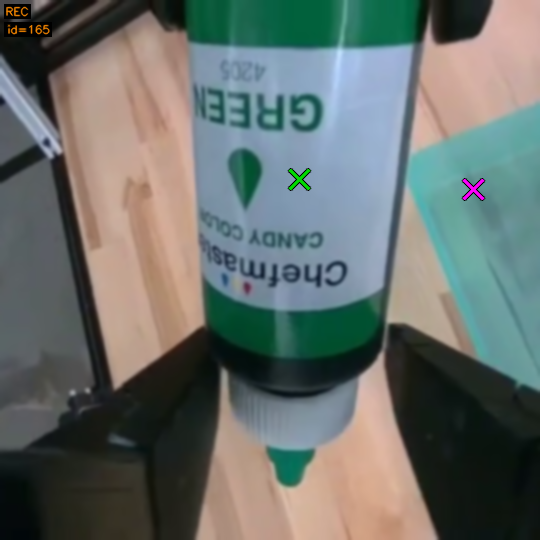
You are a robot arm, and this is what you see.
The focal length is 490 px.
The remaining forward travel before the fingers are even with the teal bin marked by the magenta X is 11.6 inches.
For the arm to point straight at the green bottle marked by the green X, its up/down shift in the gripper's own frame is 1.7 inches up.
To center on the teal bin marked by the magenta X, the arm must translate right.
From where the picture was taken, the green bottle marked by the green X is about 2.5 inches away.
